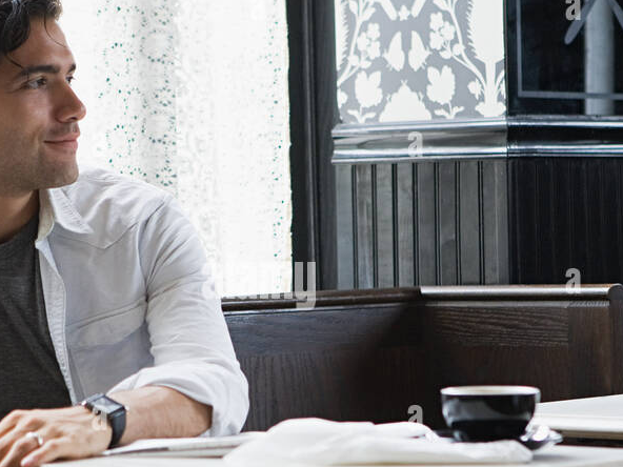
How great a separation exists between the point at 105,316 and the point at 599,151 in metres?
1.53

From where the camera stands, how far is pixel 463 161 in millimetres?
3763

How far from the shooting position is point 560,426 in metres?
2.33

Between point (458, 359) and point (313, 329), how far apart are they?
340mm

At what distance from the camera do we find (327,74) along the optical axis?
4.13 m

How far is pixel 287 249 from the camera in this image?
4.01 meters

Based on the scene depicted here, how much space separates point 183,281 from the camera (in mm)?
2641

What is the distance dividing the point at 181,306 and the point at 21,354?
0.26 meters

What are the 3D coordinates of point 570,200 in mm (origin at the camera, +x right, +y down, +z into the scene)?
(578, -73, 3740)

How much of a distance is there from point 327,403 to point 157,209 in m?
0.72

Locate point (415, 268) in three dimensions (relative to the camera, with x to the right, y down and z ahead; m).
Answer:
(0.24, 0.08, 3.88)

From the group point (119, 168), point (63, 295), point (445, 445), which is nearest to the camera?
point (445, 445)

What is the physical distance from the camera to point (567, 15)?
376 centimetres

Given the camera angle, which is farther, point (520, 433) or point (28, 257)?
point (28, 257)

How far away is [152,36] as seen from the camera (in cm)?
375

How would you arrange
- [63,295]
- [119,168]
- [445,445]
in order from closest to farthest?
1. [445,445]
2. [63,295]
3. [119,168]

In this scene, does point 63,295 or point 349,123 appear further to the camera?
point 349,123

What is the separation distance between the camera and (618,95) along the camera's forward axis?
12.4ft

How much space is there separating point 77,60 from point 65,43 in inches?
36.2

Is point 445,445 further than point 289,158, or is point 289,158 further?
point 289,158

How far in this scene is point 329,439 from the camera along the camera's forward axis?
182cm

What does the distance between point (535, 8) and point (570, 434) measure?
1.61m

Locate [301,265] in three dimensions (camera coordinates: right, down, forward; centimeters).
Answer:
(-2, 8, 406)
